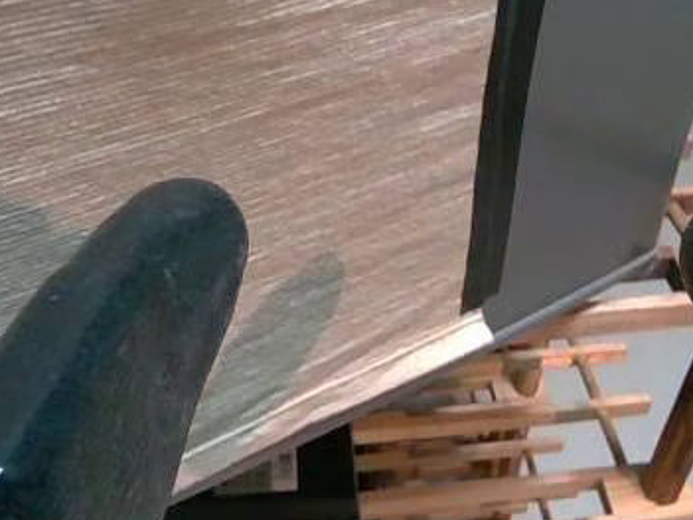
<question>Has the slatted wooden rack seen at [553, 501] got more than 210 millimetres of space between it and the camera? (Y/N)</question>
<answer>Y</answer>
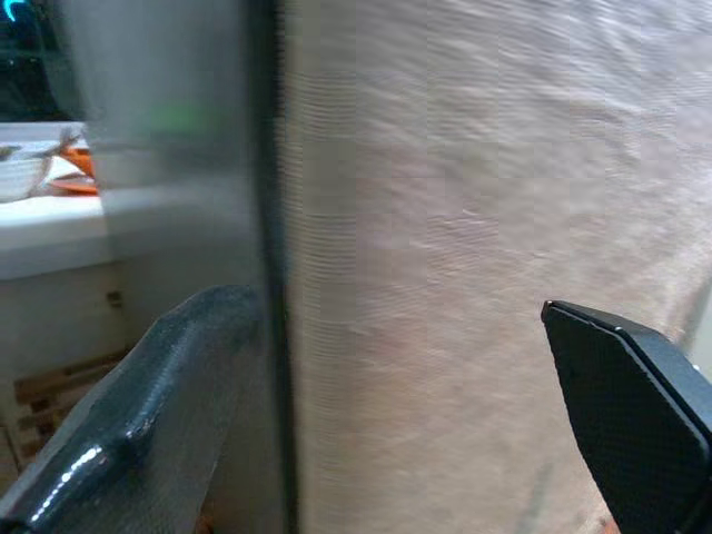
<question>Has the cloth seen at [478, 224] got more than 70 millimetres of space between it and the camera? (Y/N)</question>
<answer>Y</answer>
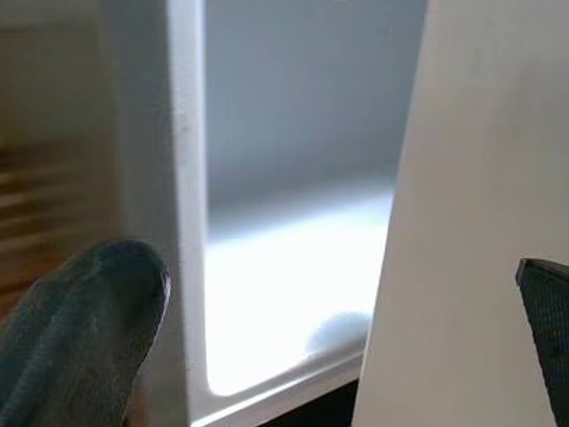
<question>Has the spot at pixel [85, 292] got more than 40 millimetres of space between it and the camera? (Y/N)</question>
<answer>Y</answer>
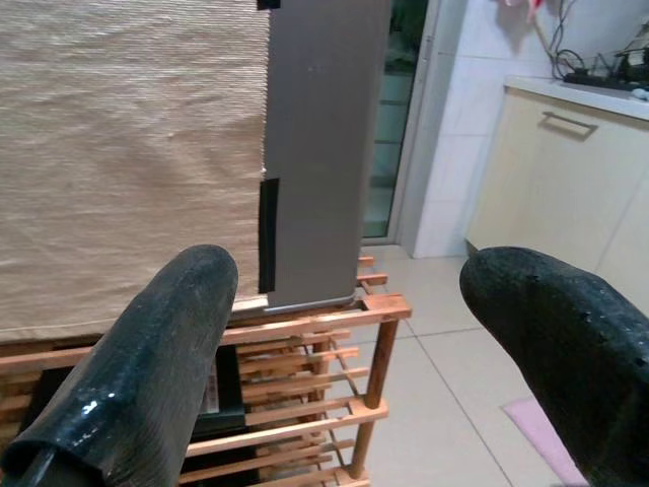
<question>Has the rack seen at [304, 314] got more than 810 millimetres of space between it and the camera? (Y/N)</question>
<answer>N</answer>
